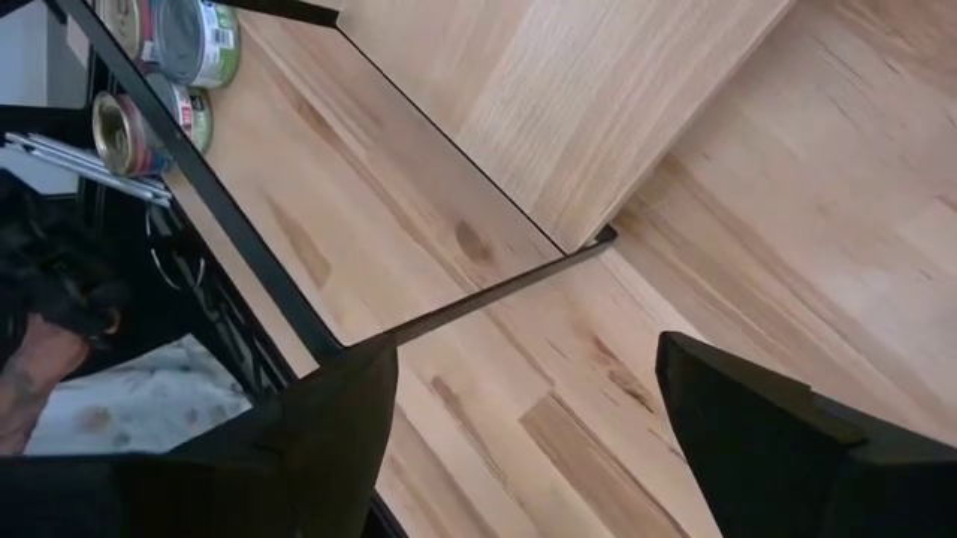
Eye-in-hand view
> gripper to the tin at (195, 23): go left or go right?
left
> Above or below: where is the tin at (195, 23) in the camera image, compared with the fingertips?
above
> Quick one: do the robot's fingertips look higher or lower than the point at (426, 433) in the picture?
higher
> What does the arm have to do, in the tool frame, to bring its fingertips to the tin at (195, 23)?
left: 25.0 centimetres, up: 10.7 centimetres, forward: 34.3 centimetres
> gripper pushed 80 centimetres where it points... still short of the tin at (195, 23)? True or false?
false
